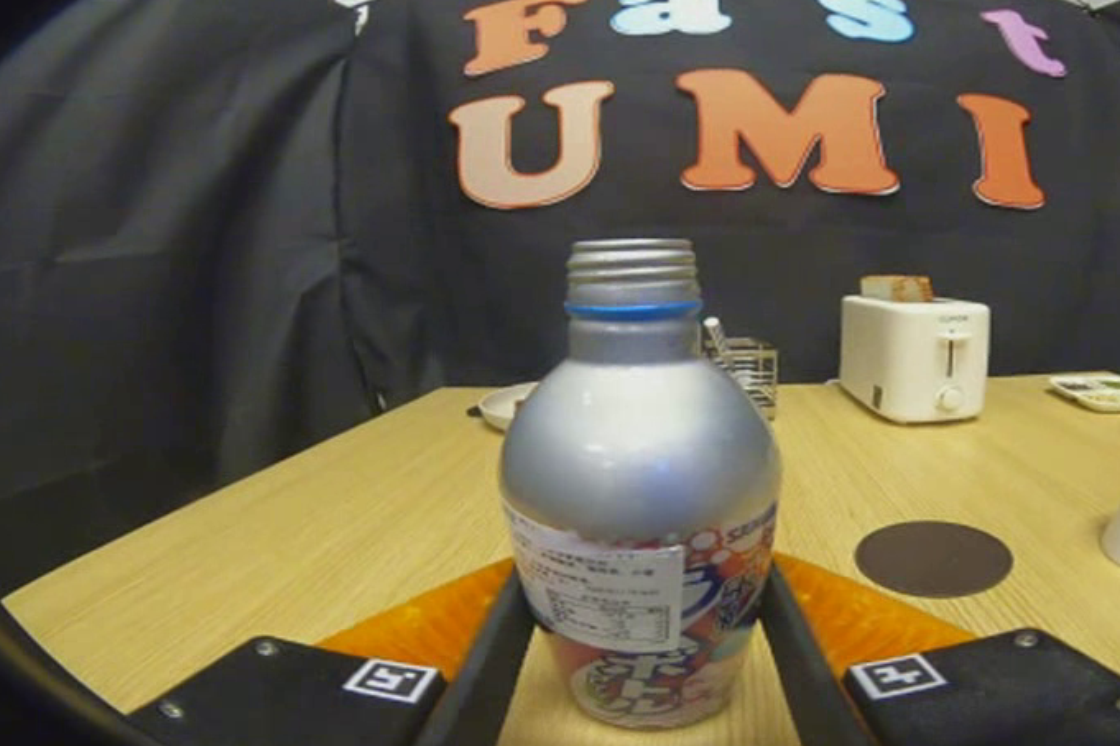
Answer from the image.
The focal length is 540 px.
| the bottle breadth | 2.3 inches |
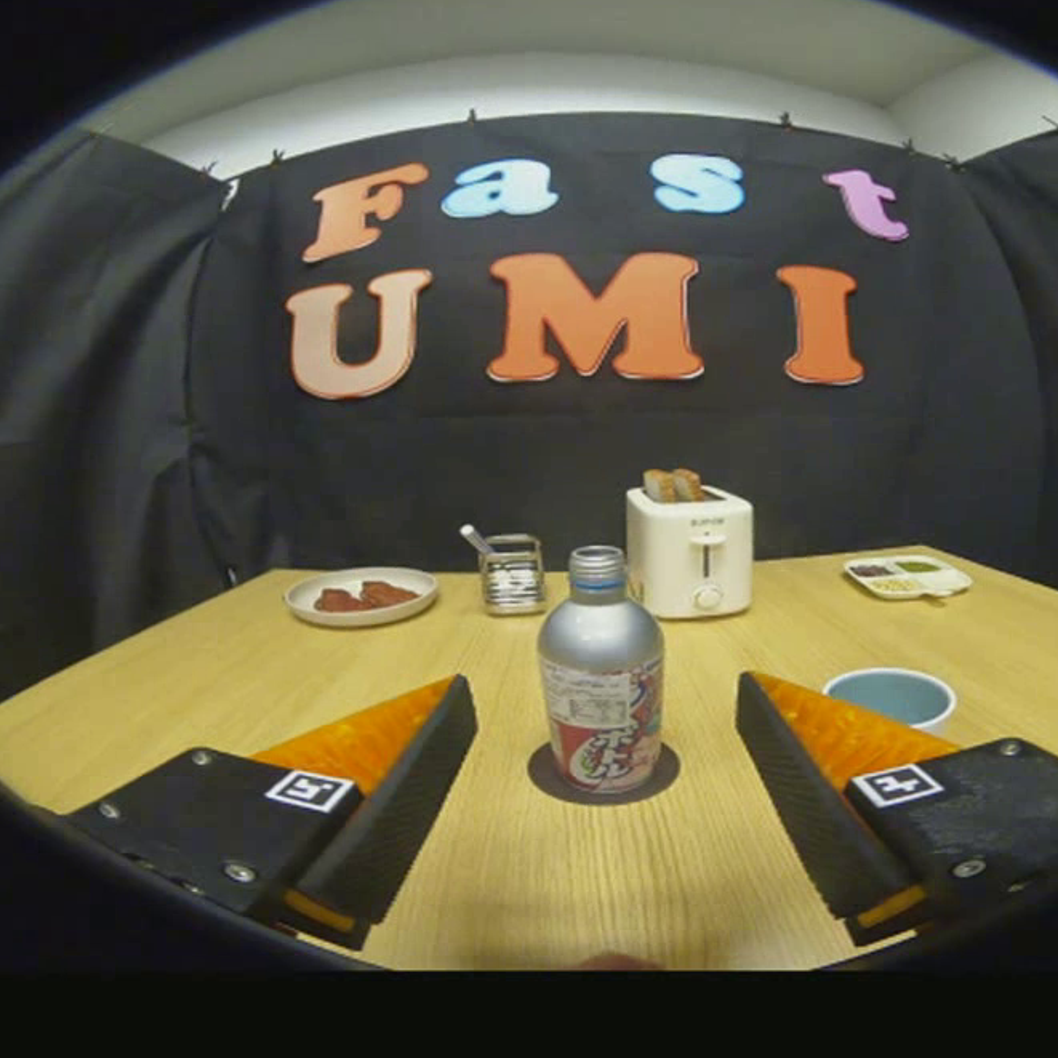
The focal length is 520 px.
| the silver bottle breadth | 2.4 inches |
